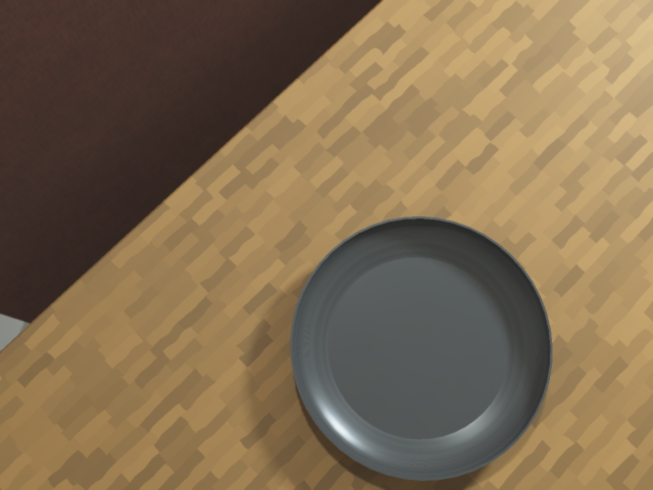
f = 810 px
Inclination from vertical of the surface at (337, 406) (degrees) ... 68 degrees
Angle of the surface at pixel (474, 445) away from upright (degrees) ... 63 degrees
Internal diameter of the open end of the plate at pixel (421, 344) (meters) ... 0.193m
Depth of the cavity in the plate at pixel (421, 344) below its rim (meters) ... 0.020m
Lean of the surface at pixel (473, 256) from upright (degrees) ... 64 degrees
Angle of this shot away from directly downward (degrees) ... 12 degrees
